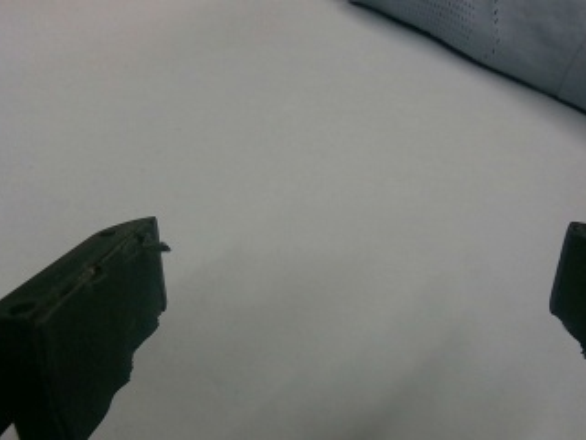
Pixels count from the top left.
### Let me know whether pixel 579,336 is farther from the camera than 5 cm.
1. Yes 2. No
1

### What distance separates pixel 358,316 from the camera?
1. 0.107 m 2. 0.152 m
2

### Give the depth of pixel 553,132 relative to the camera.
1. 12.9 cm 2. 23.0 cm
2

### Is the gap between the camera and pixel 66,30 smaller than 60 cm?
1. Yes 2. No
1

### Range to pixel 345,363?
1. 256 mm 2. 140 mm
2

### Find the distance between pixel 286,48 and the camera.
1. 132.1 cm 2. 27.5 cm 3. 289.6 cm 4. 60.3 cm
2

